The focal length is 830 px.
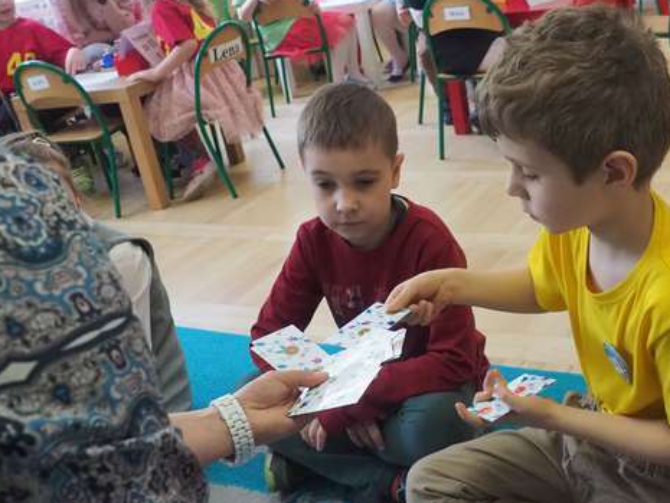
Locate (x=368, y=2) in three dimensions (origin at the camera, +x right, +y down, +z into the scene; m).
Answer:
(0.24, -1.78, 5.89)

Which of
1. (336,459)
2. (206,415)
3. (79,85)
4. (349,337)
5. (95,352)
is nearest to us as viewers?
(95,352)

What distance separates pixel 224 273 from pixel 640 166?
8.00ft

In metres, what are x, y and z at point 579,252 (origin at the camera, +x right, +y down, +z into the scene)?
(0.43, 0.00, 1.43)

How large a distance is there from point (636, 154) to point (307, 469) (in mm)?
1208

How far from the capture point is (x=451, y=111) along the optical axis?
15.8ft

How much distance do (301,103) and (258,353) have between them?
15.9ft

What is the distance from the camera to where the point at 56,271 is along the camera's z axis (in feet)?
2.00

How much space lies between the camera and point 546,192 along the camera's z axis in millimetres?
1276

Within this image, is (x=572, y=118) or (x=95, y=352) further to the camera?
(x=572, y=118)

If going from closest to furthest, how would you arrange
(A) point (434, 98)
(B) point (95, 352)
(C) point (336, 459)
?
(B) point (95, 352) < (C) point (336, 459) < (A) point (434, 98)

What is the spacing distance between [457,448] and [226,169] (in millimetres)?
3475

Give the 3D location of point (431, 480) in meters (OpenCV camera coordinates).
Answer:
(0.18, 0.43, 1.58)

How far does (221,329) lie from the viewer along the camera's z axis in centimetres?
301

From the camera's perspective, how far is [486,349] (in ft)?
8.18

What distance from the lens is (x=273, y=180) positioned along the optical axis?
460 centimetres

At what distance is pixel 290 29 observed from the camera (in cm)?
579

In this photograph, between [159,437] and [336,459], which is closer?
[159,437]

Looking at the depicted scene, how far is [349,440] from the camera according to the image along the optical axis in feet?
6.58

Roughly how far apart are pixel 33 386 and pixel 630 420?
3.21 ft

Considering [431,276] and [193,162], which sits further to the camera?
[193,162]

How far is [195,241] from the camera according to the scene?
3.95 meters

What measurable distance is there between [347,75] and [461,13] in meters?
2.51
